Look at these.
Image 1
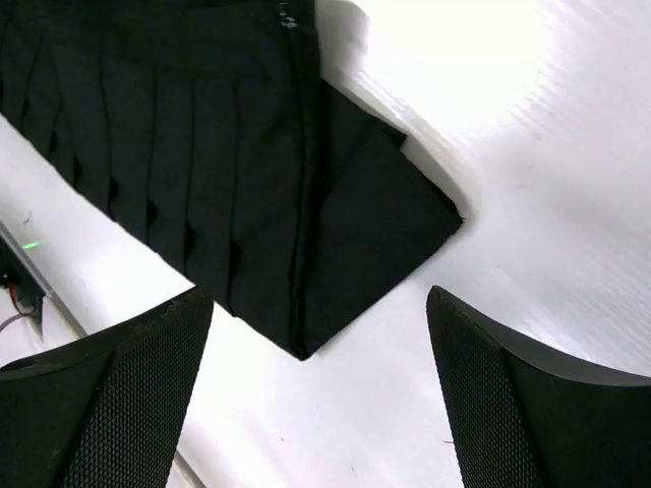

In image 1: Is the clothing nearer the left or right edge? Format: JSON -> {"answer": "left"}
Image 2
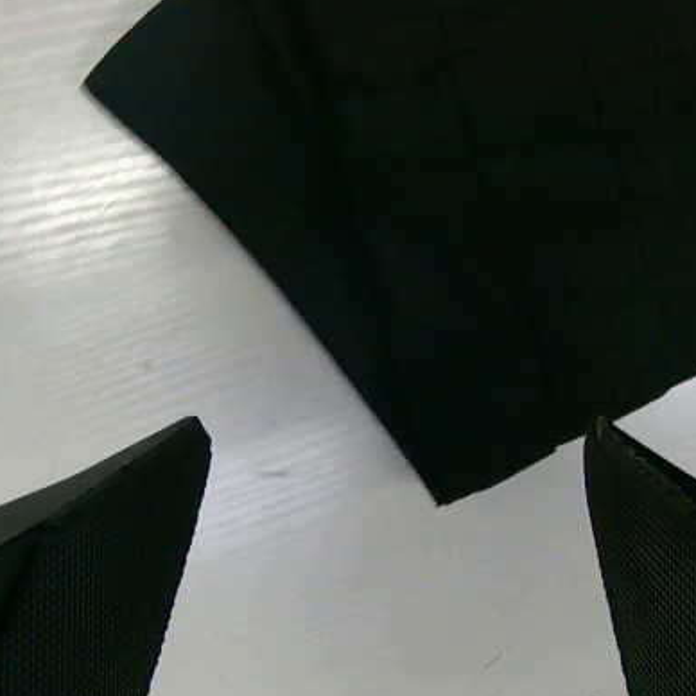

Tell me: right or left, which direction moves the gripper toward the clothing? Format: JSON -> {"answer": "right"}
